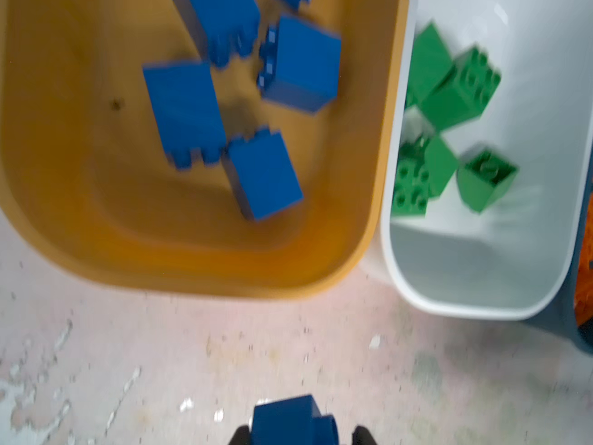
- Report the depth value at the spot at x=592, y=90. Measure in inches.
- approximately 9 in
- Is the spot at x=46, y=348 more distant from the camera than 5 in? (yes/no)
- yes
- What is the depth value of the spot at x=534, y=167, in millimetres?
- approximately 245 mm
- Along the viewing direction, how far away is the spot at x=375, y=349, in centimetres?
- approximately 24 cm
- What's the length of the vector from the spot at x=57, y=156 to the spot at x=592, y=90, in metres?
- approximately 0.33 m
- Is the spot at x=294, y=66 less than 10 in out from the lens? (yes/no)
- yes
